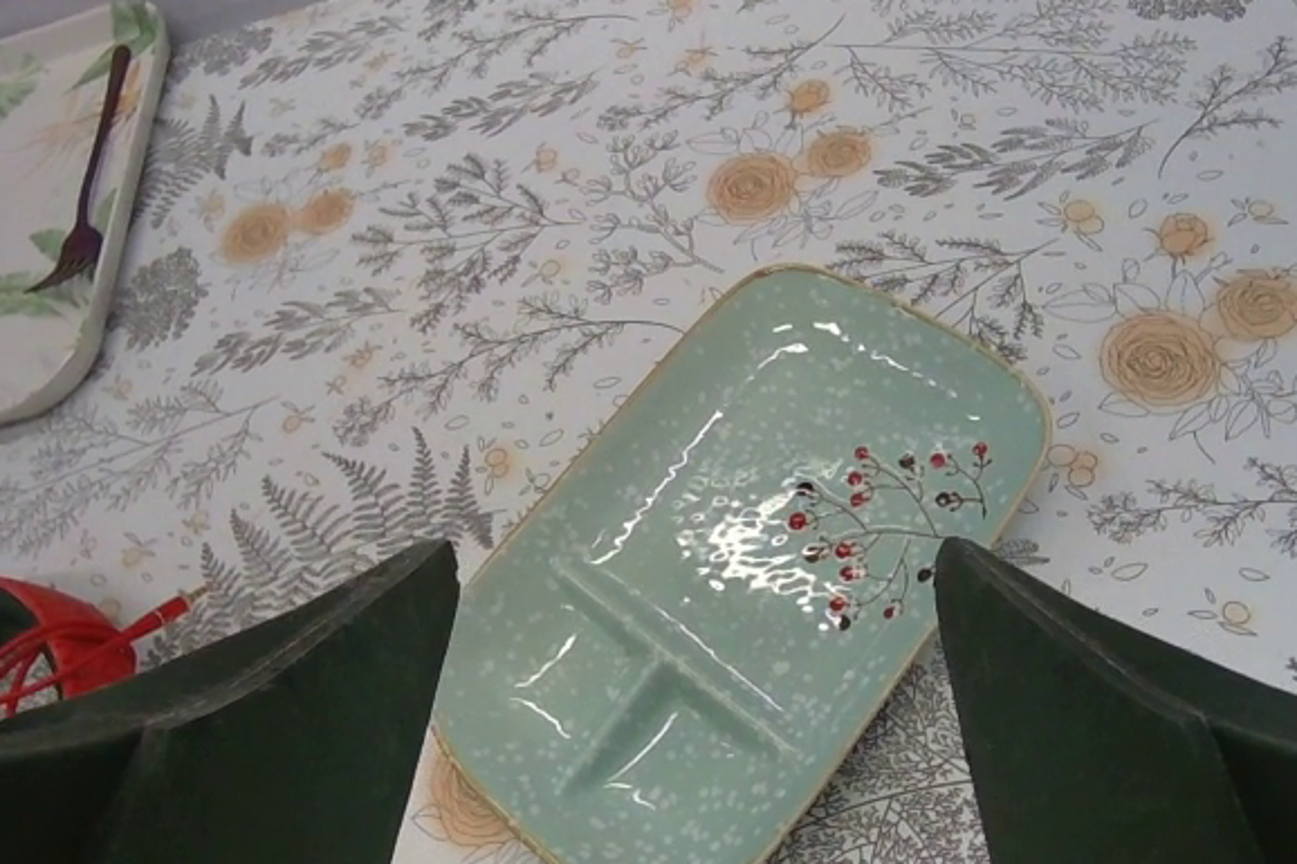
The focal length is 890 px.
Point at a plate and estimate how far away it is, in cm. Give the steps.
Location: (678, 647)
Opposite edges: (522, 837), (938, 325)
Size in pixels = sqrt((938 - 522)**2 + (837 - 325)**2) = 660 px
Physical size ~ 21.8 cm
Depth = focal length * physical size / size in pixels = 890 * 21.8 / 660 = 29.4 cm
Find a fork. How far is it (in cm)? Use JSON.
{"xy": [79, 254], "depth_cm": 47.1}
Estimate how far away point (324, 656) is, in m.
0.10
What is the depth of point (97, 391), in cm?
43.3
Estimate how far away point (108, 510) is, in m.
0.40
